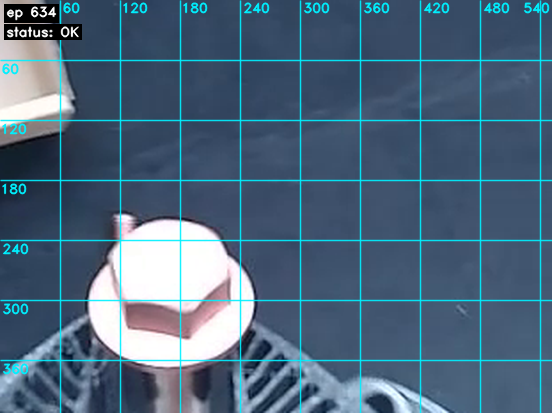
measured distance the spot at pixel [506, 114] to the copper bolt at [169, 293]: 0.319 meters
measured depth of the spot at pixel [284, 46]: 0.356 meters
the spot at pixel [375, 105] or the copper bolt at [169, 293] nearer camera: The copper bolt at [169, 293]
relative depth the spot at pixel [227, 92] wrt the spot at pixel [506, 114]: -0.052 meters
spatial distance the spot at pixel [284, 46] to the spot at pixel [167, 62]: 0.054 meters
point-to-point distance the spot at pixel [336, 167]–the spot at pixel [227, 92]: 0.059 meters
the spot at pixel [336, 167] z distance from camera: 0.359 meters
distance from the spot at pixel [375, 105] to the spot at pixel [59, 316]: 0.168 meters
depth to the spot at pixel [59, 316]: 0.306 meters
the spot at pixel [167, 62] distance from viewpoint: 0.334 meters
